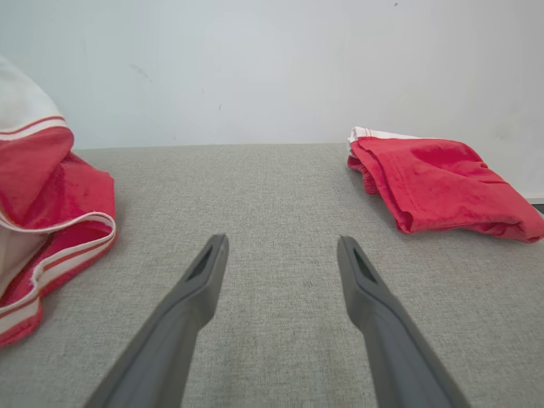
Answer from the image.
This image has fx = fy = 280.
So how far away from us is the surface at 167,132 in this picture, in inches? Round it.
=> 27 in
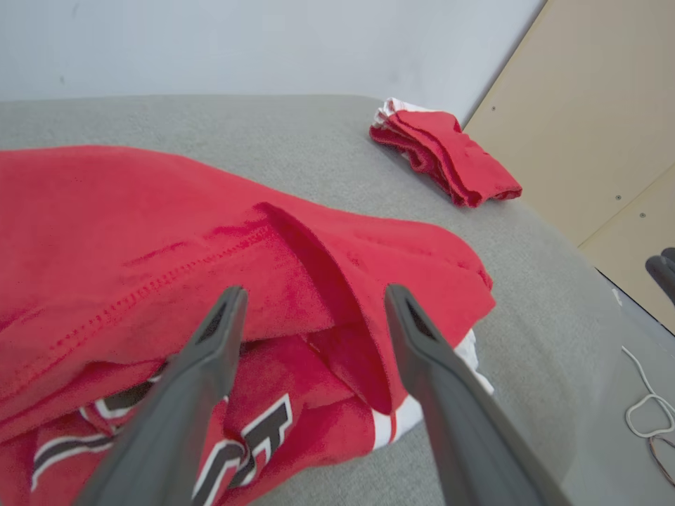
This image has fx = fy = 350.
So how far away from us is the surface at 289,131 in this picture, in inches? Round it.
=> 16 in
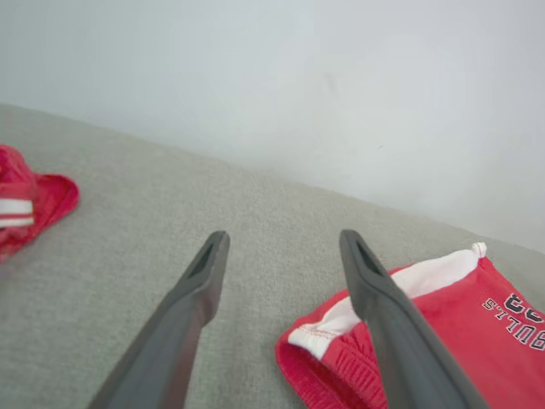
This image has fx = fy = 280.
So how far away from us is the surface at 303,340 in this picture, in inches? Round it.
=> 6 in
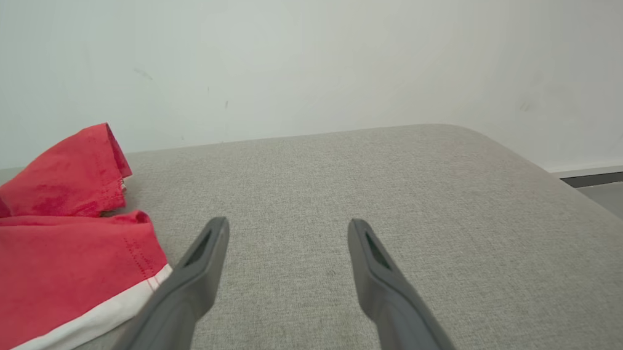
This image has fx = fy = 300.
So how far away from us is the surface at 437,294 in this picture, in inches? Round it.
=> 8 in
